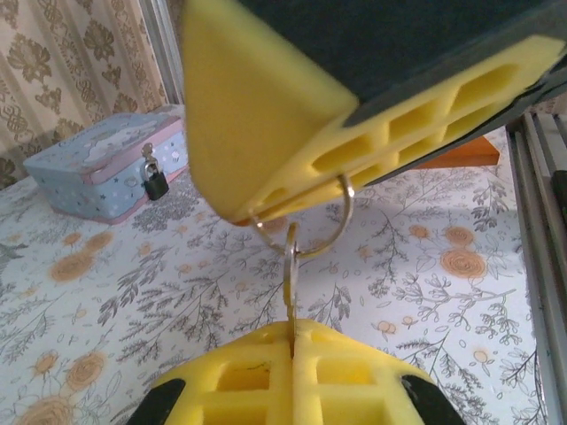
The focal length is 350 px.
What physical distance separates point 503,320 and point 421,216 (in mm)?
141

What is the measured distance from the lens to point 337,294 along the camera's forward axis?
307 millimetres

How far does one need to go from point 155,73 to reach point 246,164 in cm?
85.1

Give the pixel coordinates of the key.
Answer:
(291,279)

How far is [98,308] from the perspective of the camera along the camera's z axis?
319mm

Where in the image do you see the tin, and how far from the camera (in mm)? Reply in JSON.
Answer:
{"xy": [97, 173], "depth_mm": 389}

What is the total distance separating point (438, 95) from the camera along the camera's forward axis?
0.04 metres

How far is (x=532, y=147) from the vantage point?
1.579ft

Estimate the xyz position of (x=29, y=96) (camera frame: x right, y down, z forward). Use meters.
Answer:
(-0.422, -0.192, 0.561)

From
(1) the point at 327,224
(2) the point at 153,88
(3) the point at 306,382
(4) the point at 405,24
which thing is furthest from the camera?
(2) the point at 153,88

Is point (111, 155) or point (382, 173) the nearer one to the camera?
point (382, 173)

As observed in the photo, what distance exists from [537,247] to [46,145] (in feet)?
2.40

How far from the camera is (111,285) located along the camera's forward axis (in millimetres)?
342

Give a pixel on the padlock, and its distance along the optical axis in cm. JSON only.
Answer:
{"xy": [156, 184], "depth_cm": 46.1}

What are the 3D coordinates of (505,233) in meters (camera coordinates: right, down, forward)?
(0.223, 0.021, 0.349)

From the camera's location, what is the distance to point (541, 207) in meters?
0.38

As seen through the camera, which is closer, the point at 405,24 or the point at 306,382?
the point at 405,24

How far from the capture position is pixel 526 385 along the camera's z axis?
0.750 ft

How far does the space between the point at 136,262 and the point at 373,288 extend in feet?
0.80

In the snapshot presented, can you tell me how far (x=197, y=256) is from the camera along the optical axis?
36.6 cm
